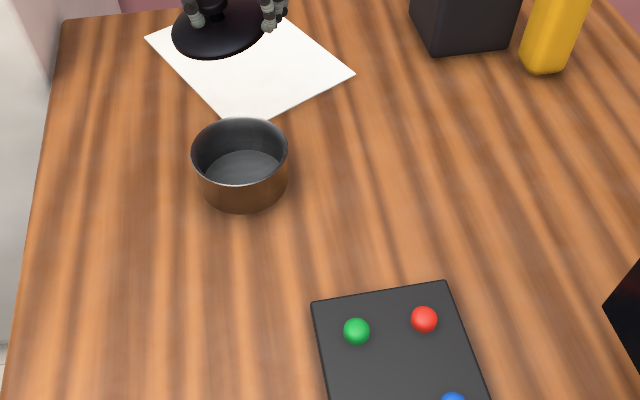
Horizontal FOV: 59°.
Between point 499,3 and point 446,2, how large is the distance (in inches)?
3.22

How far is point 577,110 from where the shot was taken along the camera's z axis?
0.80 meters

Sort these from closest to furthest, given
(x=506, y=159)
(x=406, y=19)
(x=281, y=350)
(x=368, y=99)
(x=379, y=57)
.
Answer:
(x=281, y=350), (x=506, y=159), (x=368, y=99), (x=379, y=57), (x=406, y=19)

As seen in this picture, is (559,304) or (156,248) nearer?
(559,304)

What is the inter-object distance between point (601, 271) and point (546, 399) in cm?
17.3

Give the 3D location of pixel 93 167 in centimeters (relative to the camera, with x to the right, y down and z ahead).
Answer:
(-29.3, -4.2, 73.4)

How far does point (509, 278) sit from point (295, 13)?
572mm

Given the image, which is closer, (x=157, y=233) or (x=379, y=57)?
(x=157, y=233)

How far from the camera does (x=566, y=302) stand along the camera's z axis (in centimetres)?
61.1

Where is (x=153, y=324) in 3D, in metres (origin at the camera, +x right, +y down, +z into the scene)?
(-0.175, 0.131, 0.595)

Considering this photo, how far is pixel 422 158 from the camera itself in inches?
29.26

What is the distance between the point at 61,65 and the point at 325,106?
0.41 m

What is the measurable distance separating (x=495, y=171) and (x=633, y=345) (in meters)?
0.34

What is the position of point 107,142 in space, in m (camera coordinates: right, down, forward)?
(-0.286, -0.077, 0.762)

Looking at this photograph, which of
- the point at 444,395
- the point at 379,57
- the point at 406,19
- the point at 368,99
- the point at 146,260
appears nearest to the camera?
the point at 444,395

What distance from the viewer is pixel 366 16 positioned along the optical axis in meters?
0.95

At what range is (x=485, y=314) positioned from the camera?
0.60 metres

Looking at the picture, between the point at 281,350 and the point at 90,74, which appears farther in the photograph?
the point at 90,74

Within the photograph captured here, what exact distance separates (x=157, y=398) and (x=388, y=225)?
0.32m

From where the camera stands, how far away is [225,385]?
21.81 inches

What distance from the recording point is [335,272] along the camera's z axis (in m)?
0.63

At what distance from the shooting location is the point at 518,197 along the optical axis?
70.2cm

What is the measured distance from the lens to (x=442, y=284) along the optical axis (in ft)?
1.98
